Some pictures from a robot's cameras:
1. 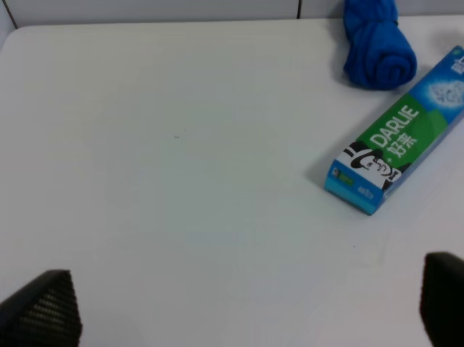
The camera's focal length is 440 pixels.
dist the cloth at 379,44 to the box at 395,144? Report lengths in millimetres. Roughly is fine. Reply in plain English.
About 141 mm, straight-line.
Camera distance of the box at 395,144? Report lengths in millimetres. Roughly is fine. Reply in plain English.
Maybe 425 mm.
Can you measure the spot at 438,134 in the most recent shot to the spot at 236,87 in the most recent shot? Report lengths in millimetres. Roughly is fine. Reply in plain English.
Straight line: 237 mm.
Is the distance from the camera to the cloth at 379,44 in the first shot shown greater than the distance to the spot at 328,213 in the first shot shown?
yes
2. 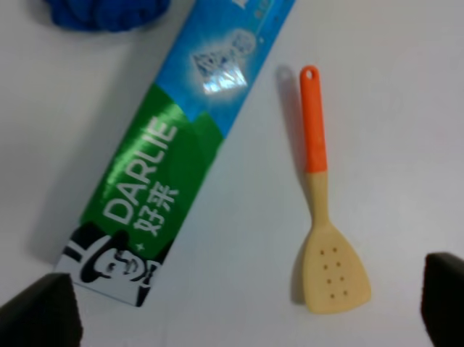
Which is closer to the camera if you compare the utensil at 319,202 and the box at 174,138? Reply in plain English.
Closer: the box
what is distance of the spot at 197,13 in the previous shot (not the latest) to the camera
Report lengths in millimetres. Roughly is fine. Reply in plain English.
Close to 619 mm.
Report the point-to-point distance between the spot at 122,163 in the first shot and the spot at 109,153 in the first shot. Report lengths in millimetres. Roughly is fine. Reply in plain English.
Roughly 21 mm.
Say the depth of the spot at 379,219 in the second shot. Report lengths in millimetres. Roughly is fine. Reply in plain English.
Roughly 329 mm.
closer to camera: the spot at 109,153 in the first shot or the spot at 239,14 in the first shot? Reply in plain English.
The spot at 109,153 in the first shot sits closer.
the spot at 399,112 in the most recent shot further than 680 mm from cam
no
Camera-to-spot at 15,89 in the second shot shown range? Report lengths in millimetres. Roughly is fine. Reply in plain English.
That's 281 mm.
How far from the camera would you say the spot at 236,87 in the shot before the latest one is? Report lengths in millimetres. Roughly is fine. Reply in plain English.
544 mm or so.
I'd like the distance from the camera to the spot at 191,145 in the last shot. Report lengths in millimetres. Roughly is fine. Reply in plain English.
About 256 mm.
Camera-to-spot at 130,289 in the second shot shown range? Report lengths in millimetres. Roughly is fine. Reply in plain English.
252 mm, roughly.
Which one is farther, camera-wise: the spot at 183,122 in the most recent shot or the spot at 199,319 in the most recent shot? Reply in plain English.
That would be the spot at 199,319 in the most recent shot.
